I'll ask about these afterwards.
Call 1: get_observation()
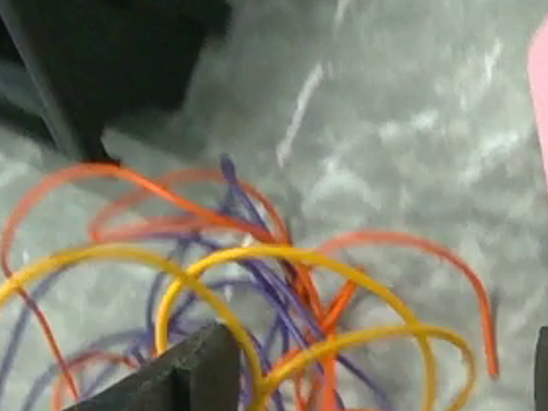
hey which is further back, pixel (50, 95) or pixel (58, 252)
pixel (58, 252)
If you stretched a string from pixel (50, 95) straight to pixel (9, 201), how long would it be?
approximately 9.9 cm
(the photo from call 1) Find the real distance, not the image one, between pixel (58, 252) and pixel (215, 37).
approximately 9.1 cm
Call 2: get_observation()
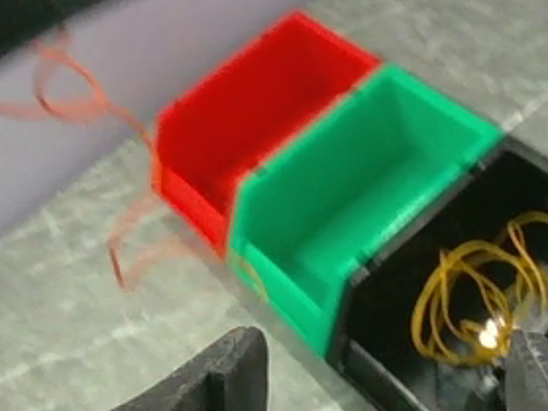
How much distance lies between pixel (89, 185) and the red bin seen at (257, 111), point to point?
approximately 17.6 cm
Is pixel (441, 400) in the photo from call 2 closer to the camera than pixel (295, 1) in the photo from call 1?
no
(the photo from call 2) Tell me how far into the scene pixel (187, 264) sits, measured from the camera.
approximately 68.5 cm
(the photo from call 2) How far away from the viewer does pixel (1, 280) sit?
approximately 75.9 cm
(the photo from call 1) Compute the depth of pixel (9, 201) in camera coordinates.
approximately 32.7 cm
